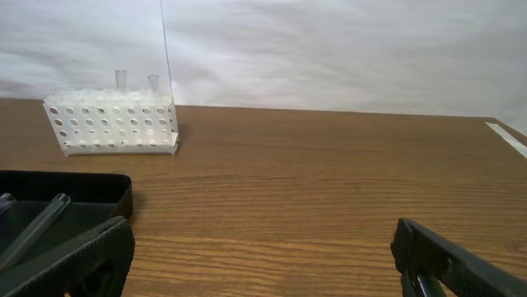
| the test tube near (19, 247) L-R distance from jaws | left: 25cm |
